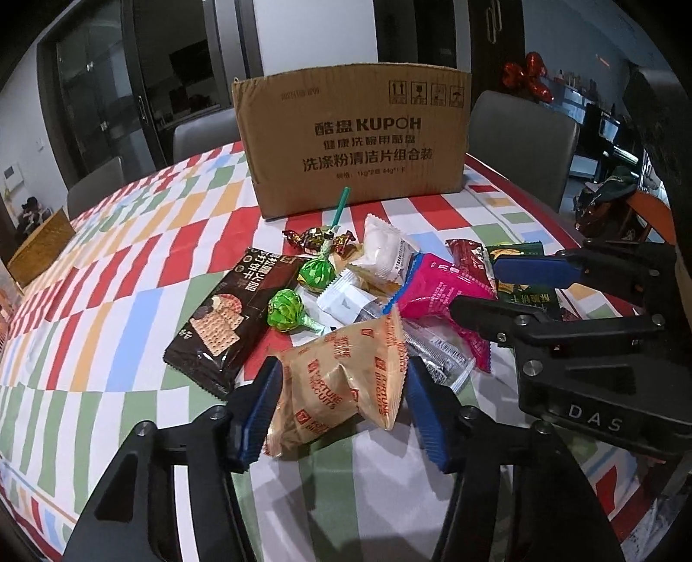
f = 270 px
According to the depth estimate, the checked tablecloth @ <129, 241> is 30.0 cm from the camera.
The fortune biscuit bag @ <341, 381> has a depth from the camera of 10.8 cm.
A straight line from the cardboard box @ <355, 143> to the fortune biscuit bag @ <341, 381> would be 21.2 cm long.
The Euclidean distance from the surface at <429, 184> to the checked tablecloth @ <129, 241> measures 42.1 cm.
